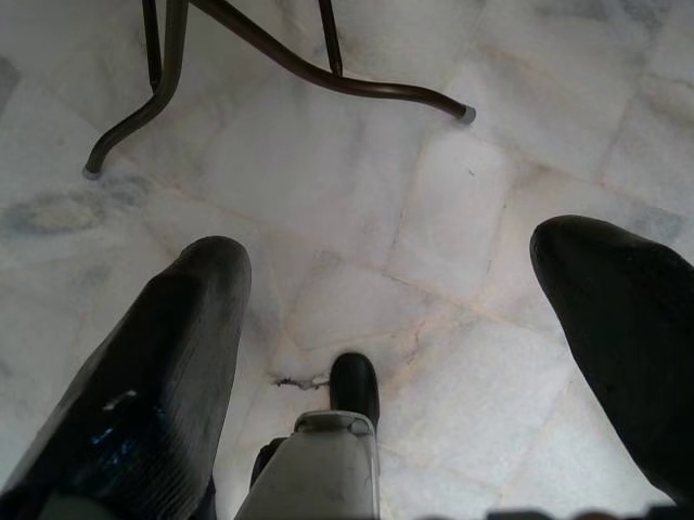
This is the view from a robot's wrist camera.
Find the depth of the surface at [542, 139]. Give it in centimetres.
69.3 centimetres

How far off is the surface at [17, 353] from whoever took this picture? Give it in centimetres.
70.8 centimetres

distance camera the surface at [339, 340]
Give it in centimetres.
66.3 centimetres

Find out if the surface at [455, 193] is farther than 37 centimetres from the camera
Yes

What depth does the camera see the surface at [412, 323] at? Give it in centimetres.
66.0 centimetres

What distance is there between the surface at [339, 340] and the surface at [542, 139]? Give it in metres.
0.452 metres

